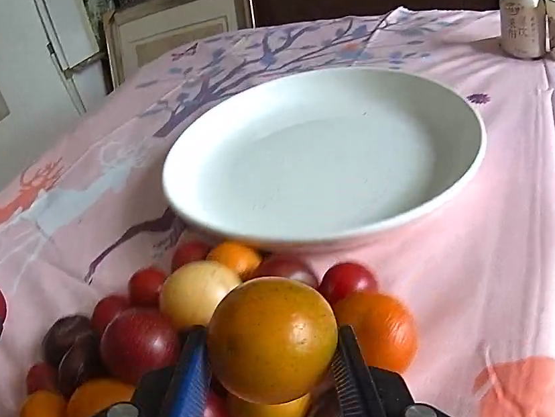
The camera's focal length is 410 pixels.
Is `depth(the larger orange at pixel (272, 331)) - depth(the small orange at pixel (384, 328))` negative or positive?
Answer:
negative
To decrease the gap between the larger orange at pixel (272, 331) and the small orange at pixel (384, 328) by moving only the larger orange at pixel (272, 331), do I sweep it right or left in the image?
Answer:
right
In this photo, which edge of the larger orange at pixel (272, 331) faces toward the small orange at pixel (384, 328): right or left?
Answer:
right
Suppose someone stood far beyond both objects, looking straight back toward the camera. Which would be nearer to them, the larger orange at pixel (272, 331) or the small orange at pixel (384, 328)?
Answer:
the small orange
